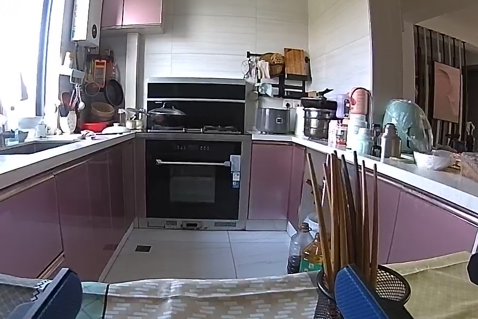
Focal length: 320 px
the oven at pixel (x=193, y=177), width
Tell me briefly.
Side to side, the width of the oven at pixel (x=193, y=177) is about 0.87 meters.
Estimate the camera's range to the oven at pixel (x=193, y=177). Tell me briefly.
Measured from the camera, the oven at pixel (x=193, y=177) is 2.44 meters away.
